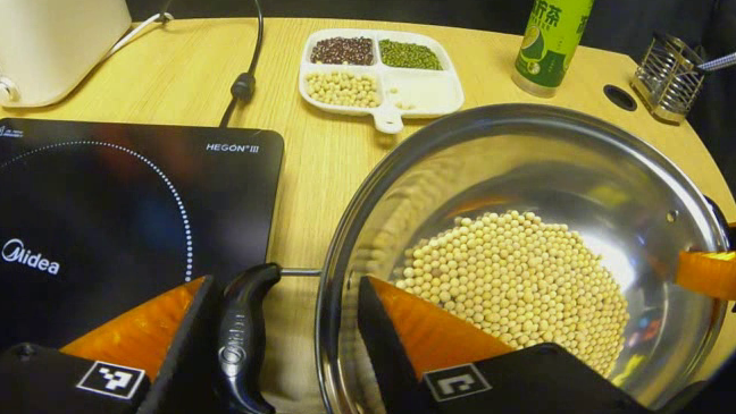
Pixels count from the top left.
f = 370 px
- pixel column 257, row 276 distance to camera (inches): 5.8
- closer: pixel column 487, row 368 or the white toaster @ column 47, row 20: pixel column 487, row 368
- the induction cooktop @ column 75, row 230/pixel column 183, row 332 farther from lens: induction cooktop @ column 75, row 230
- pixel column 183, row 234 camera range (inches): 6.6
- pixel column 83, row 338 or pixel column 215, row 210 in front: pixel column 83, row 338
- range the white toaster @ column 47, row 20 to the induction cooktop @ column 75, row 230 (inches): 10.1
- measured depth of pixel column 348, row 33 (inches): 14.3
